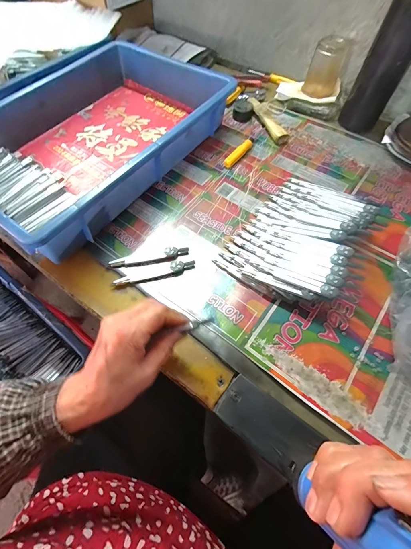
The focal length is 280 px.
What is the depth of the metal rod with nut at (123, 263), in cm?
37.7
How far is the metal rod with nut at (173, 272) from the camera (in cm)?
36.3
